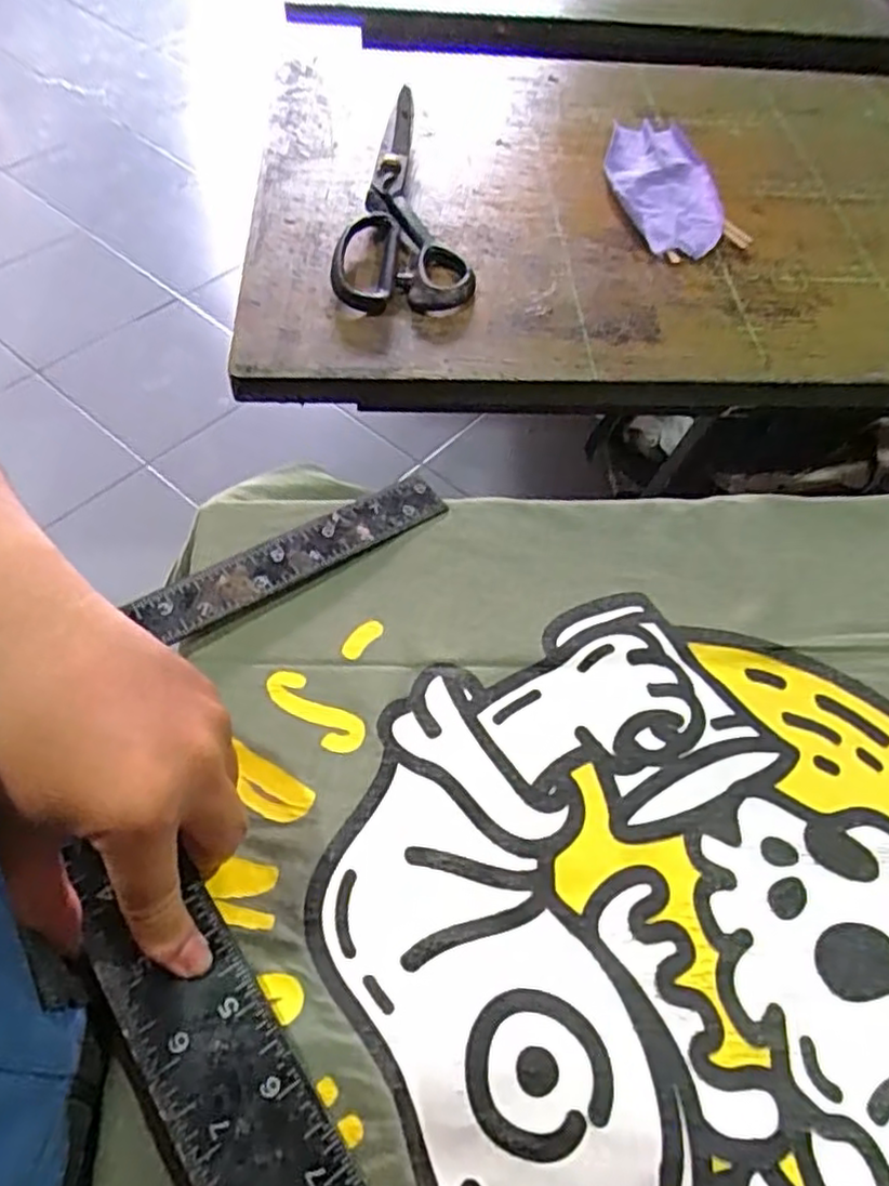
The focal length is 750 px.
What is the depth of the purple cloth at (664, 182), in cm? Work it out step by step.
Opposite edges: (615, 125), (700, 259)
Physical span ≈ 11.1 cm
Apparent span = √((700 − 615)² + (259 − 125)²) = 159 px
Depth = focal length × physical span ÷ apparent span = 750 × 11.1 ÷ 159 = 52.4 cm
